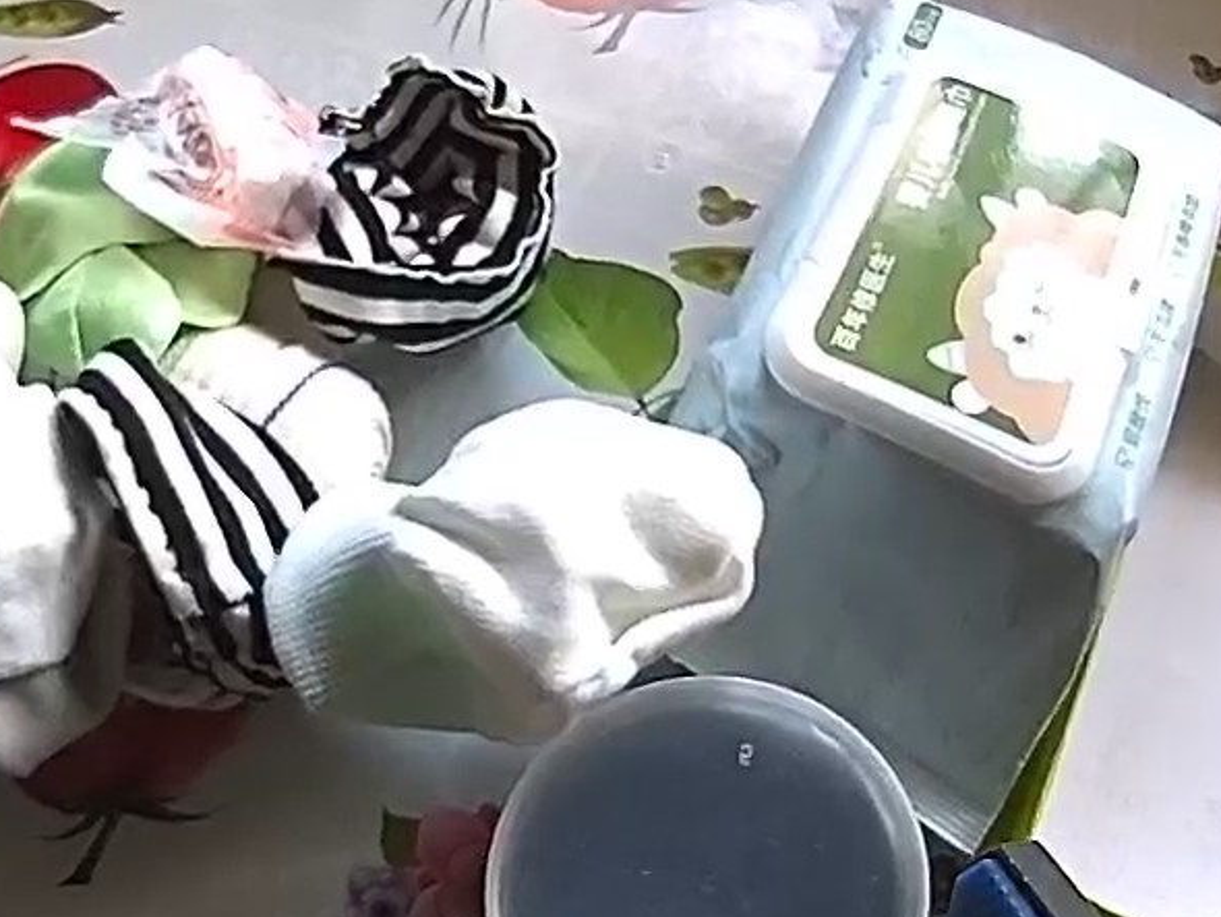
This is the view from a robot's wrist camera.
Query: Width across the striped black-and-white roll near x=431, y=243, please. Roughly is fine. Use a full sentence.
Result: To fit around the striped black-and-white roll near x=431, y=243, the fingers should spread 5 centimetres.
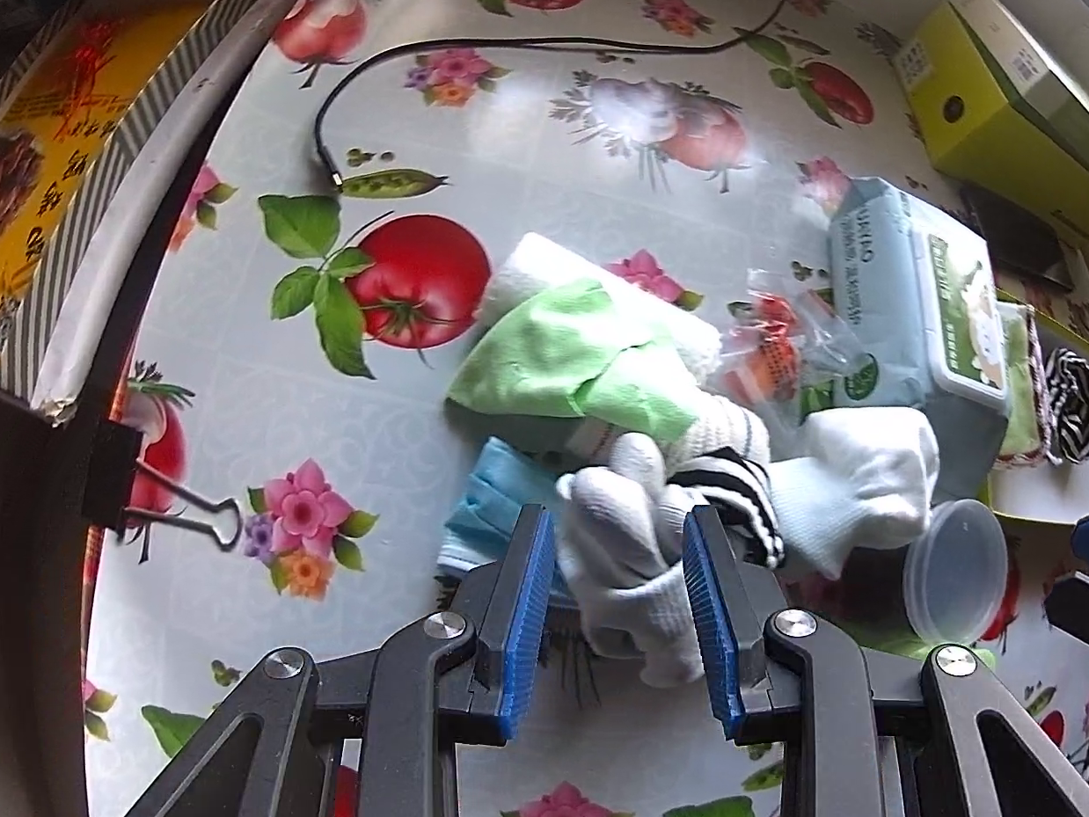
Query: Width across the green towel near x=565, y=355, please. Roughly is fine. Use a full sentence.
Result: To fit around the green towel near x=565, y=355, the fingers should spread 8 centimetres.
